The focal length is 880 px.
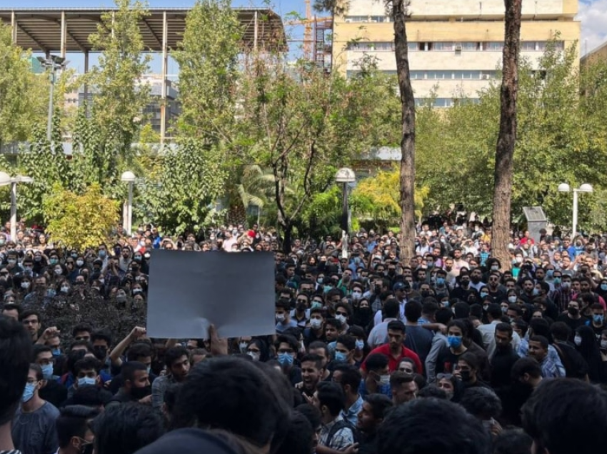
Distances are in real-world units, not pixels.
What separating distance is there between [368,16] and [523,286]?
58644 millimetres

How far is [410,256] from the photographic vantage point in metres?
19.6

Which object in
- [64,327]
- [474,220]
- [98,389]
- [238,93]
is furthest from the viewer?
[474,220]

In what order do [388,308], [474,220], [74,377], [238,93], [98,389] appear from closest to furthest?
1. [98,389]
2. [74,377]
3. [388,308]
4. [238,93]
5. [474,220]

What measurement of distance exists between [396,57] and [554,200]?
1909 cm

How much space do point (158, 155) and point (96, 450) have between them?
4213cm

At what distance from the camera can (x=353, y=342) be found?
842 cm

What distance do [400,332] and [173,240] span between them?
22.6 metres

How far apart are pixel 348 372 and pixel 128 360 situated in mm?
1981

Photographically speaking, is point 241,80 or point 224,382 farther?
point 241,80

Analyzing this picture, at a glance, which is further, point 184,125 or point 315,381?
point 184,125

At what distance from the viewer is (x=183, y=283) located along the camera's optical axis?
208 inches

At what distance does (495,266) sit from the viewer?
56.1 ft

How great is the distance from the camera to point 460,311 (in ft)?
34.7

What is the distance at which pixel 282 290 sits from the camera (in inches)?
486

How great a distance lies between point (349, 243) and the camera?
1037 inches

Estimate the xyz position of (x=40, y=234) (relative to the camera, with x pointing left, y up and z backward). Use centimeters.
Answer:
(864, -25, -2895)

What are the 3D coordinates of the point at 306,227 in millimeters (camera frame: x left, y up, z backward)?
(-119, -13, -32562)

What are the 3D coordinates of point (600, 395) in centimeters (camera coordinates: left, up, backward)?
(-96, -55, -286)

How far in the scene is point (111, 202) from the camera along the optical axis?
2477 cm

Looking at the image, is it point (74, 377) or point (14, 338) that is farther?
point (74, 377)

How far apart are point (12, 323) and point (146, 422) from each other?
956 mm

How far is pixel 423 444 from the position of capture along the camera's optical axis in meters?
2.33
